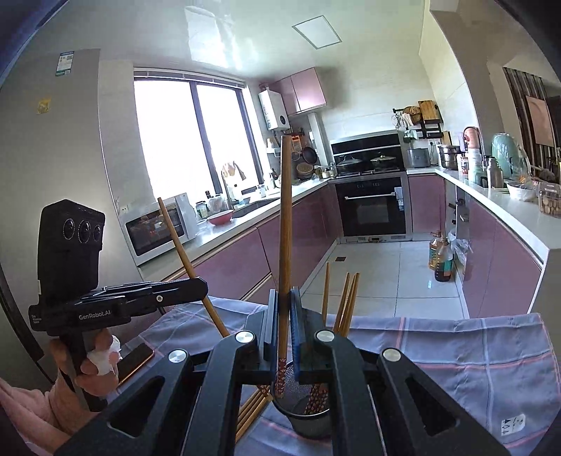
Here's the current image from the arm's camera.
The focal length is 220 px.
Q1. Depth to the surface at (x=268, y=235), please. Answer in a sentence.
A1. In this image, the depth of the surface at (x=268, y=235) is roughly 140.2 centimetres.

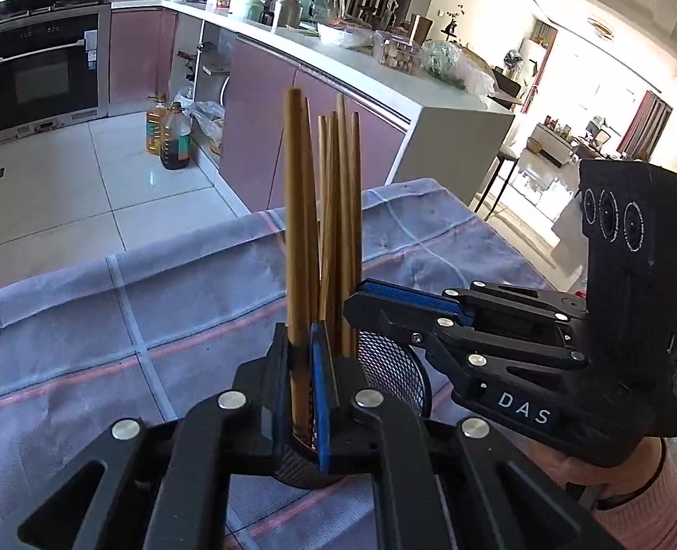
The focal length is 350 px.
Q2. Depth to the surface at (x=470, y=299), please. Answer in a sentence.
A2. In this image, the depth of the surface at (x=470, y=299) is roughly 17.1 centimetres.

